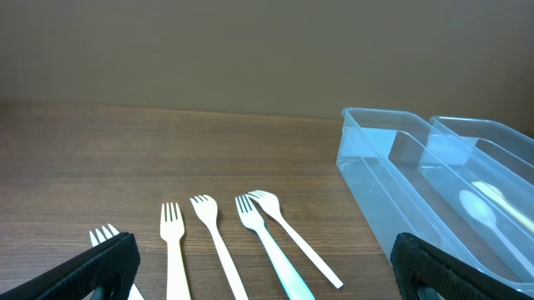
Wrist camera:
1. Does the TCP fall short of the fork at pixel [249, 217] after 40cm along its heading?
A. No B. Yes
A
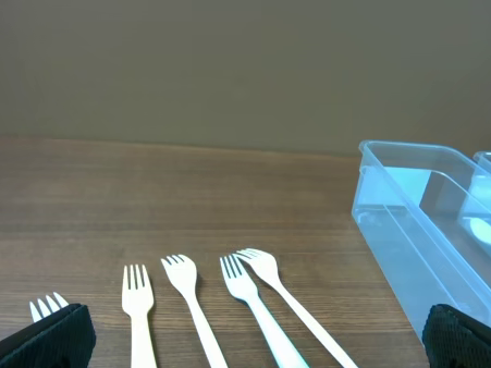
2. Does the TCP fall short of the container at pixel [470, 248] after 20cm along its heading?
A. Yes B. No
A
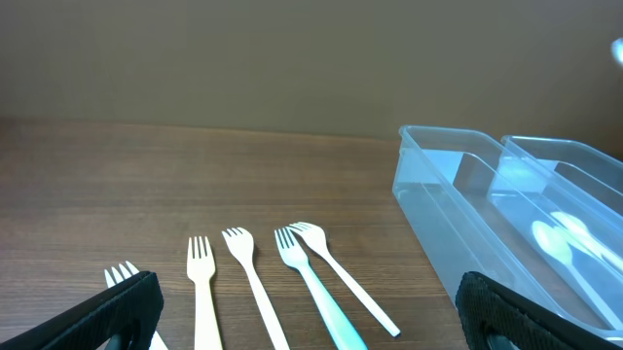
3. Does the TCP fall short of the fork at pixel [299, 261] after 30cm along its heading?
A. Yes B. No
B
